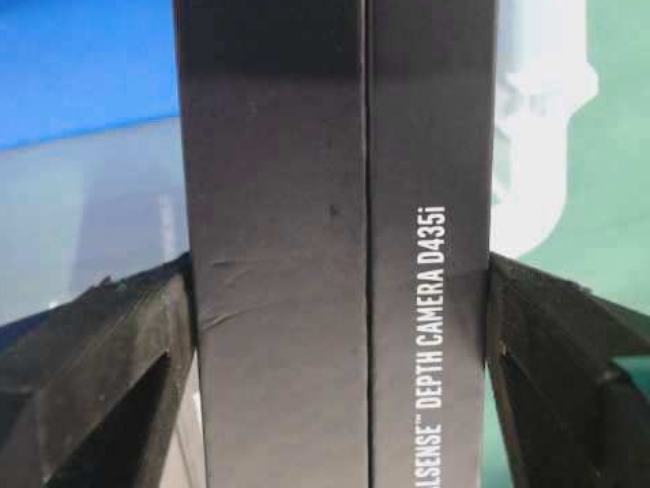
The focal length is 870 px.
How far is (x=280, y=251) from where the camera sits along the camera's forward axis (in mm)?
151

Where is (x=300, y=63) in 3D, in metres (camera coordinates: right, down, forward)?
(-0.004, -0.030, 0.142)

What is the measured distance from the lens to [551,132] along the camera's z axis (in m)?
0.288

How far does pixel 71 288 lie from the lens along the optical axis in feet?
1.479

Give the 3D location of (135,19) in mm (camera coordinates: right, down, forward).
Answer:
(-81, -96, 371)

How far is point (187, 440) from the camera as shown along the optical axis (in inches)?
16.05

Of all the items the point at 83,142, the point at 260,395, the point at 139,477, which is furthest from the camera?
the point at 83,142

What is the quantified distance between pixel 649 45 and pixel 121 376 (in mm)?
408

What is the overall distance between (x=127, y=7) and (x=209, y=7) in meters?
0.247

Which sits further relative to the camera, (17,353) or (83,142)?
(83,142)

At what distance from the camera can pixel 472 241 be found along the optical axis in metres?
0.152

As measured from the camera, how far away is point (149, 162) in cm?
42.3

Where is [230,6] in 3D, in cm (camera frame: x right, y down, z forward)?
(-1.5, -3.8, 13.9)

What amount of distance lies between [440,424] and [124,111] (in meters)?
0.270

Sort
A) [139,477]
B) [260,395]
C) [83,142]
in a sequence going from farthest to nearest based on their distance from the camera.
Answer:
[83,142] → [260,395] → [139,477]

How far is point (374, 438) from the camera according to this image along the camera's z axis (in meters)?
0.161

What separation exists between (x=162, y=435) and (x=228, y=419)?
0.016 metres

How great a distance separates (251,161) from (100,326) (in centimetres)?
4.2

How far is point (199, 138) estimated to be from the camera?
0.475ft

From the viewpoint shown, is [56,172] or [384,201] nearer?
[384,201]

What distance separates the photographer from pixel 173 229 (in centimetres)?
43.8

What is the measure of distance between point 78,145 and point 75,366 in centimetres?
31.5
